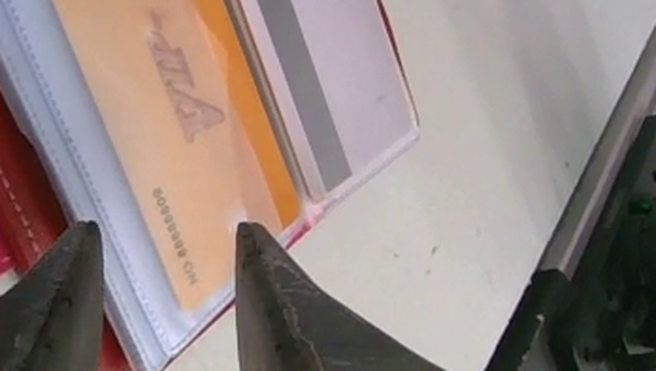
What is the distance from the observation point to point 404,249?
28.8 centimetres

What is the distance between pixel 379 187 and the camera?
0.915 feet

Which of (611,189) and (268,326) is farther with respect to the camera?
(611,189)

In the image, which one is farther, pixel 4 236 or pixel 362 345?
pixel 4 236

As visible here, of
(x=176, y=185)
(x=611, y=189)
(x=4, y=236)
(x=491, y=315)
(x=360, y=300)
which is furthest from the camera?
(x=611, y=189)

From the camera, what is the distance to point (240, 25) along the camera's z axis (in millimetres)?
212

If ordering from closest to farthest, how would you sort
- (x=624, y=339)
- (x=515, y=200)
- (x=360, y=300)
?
(x=360, y=300) → (x=515, y=200) → (x=624, y=339)

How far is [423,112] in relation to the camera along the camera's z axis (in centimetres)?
30.6

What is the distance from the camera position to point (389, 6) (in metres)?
0.295

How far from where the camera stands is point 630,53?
500 mm

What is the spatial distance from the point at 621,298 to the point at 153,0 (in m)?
0.299

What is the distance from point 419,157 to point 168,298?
5.52 inches

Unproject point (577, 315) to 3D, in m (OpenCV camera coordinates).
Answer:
(0.103, 0.055, 0.371)

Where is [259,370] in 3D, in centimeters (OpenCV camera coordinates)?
(-0.9, 2.4, 10.5)

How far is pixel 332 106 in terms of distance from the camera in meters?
0.241

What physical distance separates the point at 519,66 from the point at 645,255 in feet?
0.371

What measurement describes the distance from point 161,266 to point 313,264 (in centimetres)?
7.1

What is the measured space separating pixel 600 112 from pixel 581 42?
0.124 feet

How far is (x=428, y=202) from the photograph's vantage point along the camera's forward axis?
0.995 ft

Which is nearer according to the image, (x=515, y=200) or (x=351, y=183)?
(x=351, y=183)

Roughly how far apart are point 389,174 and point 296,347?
7.81 inches

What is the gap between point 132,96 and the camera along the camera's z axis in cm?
18.0

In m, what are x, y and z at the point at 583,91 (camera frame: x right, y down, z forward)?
(0.125, -0.048, 0.434)
